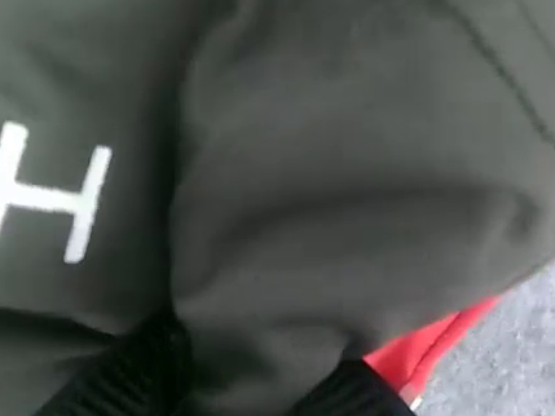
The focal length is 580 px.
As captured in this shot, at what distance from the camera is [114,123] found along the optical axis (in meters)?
0.111

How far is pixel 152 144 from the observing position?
0.113 m

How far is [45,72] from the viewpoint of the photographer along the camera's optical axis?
110 millimetres

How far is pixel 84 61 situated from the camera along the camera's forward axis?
0.359ft

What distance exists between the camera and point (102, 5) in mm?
107

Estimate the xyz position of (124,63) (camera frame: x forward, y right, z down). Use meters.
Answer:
(0.110, -0.028, -0.027)

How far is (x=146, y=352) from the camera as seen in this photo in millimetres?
110

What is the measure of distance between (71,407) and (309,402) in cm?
3.9

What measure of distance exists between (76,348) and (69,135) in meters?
0.045

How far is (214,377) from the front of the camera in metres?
0.110

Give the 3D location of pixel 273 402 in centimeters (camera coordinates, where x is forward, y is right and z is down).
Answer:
(10.3, -0.1, 3.5)

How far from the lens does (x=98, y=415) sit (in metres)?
0.093

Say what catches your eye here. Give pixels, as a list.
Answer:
- red shirt (434, 344)
- dark olive shirt (365, 111)
